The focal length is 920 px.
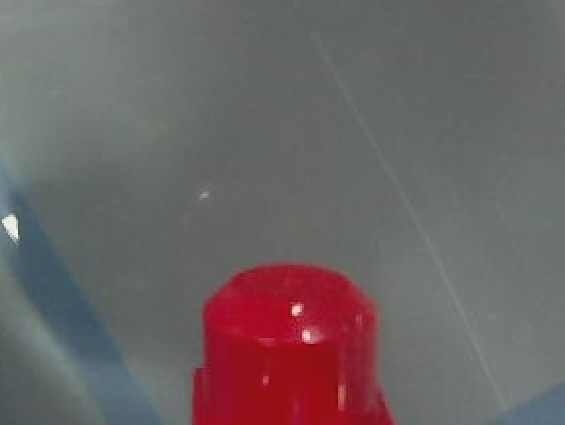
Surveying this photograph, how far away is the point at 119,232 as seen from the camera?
183 mm

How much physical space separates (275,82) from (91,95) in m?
0.036

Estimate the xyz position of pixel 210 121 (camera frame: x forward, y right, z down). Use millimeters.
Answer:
(180, -14, -18)

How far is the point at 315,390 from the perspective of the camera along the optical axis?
13.1 centimetres

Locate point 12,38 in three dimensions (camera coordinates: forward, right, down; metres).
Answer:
(0.172, -0.052, -0.033)

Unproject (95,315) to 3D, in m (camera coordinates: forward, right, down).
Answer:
(0.186, -0.038, 0.021)

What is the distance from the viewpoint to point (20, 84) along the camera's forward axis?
0.174 m

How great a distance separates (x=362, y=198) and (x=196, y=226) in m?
0.034

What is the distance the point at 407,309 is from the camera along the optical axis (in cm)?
19.4

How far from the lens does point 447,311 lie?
0.195 m

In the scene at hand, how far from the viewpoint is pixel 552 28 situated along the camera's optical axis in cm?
18.5

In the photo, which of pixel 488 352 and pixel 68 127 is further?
pixel 488 352

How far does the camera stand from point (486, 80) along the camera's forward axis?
186 mm

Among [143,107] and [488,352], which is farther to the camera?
[488,352]

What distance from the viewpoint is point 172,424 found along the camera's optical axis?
19.3cm

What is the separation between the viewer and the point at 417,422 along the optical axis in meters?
0.200

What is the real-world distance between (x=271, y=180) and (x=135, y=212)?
0.028 m

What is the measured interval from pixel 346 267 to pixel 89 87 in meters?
0.064

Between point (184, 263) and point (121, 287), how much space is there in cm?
1.4
